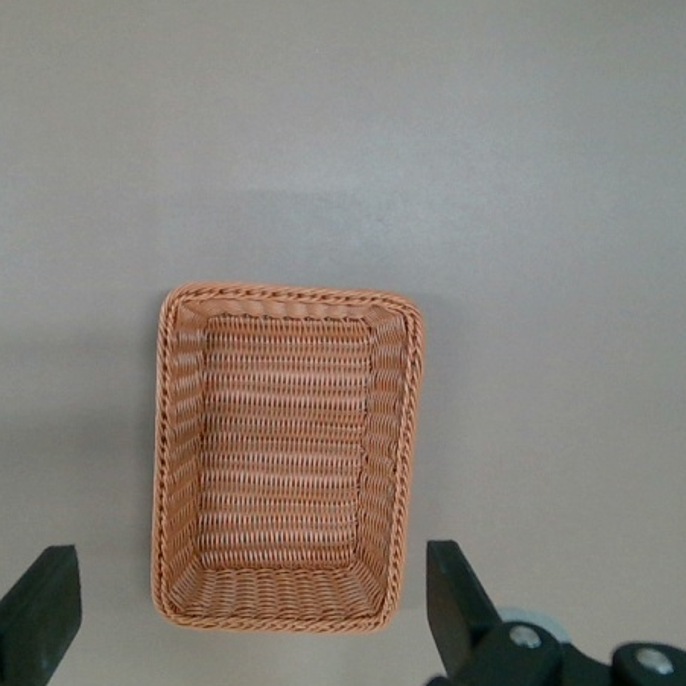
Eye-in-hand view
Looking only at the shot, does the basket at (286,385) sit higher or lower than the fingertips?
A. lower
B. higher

B

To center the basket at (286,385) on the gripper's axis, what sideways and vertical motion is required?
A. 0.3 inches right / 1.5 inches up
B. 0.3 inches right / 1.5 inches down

B

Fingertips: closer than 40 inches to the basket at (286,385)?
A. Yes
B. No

A

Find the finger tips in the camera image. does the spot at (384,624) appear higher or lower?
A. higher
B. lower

B

